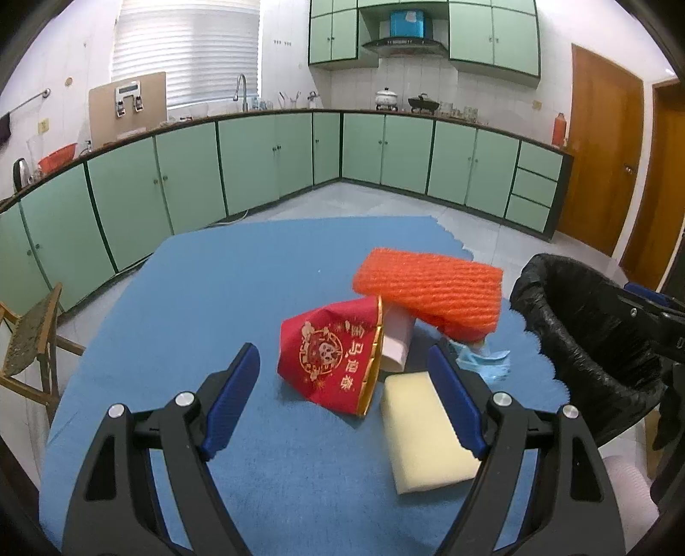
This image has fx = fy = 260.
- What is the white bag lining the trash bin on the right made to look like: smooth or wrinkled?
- The bag is black, not white, and it looks wrinkled.
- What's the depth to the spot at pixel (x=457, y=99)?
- 197cm.
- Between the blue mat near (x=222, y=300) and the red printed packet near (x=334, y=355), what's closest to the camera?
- The red printed packet.
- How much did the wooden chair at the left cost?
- Can't tell from the photo.
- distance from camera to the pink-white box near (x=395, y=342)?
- 22cm.
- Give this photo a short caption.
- A gripper reaches toward a few items on a blue-covered table in a kitchen with green cabinets.
